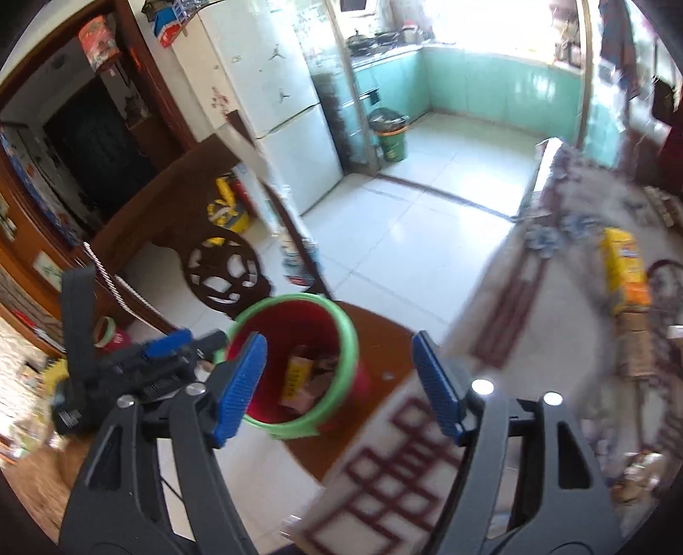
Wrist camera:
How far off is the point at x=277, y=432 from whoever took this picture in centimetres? approx. 31.9 cm
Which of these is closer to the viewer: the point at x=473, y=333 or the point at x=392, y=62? the point at x=473, y=333
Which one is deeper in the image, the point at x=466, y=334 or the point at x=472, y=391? the point at x=466, y=334
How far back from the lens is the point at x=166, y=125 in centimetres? approx. 198.6 cm
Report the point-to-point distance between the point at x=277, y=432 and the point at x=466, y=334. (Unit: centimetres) approx. 29.0 cm
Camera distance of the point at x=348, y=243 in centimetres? approx. 144.2 cm
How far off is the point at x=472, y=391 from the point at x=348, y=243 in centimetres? approx. 138.1 cm
